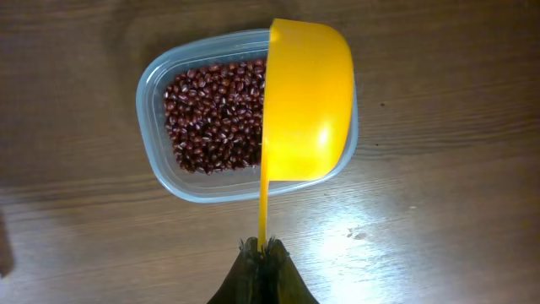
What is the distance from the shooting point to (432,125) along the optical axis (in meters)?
0.302

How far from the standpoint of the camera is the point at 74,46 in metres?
0.244

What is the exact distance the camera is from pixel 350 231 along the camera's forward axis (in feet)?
1.052

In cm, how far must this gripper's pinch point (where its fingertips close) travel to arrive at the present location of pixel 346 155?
14.0

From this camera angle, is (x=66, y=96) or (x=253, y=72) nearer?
(x=253, y=72)

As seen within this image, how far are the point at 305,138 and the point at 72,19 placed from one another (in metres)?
0.261

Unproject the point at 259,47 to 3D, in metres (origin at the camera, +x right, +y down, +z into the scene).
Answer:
(-0.006, -0.074, 0.196)

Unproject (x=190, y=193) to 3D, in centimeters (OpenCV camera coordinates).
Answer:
(-5.9, 3.2, 21.1)

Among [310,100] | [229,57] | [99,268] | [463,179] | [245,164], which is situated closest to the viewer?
[310,100]

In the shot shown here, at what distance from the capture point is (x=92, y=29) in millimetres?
242

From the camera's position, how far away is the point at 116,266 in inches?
11.66

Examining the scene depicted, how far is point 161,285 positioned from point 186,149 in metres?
0.179

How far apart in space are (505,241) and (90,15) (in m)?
0.532

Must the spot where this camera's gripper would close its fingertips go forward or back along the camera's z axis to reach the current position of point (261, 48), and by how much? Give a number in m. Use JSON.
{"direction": "forward", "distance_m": 0.103}

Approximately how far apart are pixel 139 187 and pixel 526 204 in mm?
462

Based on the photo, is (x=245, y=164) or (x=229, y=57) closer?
(x=229, y=57)

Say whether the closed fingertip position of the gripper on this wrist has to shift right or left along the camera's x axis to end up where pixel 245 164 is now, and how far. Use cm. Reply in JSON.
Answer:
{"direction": "left", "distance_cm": 2.0}

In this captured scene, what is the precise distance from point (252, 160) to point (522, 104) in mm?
315

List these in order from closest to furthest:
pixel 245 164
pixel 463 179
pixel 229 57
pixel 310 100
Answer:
1. pixel 310 100
2. pixel 229 57
3. pixel 245 164
4. pixel 463 179

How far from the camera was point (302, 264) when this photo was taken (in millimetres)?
323

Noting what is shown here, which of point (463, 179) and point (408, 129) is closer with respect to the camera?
point (408, 129)

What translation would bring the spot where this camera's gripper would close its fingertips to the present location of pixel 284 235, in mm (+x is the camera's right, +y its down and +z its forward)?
(20, 60, 217)

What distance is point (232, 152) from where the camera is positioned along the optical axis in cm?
24.4

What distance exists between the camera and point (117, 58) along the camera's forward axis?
0.250 metres

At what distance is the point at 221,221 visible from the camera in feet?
0.979

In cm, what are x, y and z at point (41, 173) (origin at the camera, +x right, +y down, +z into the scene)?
(-22.1, 2.1, 26.5)

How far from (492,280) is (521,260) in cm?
4.6
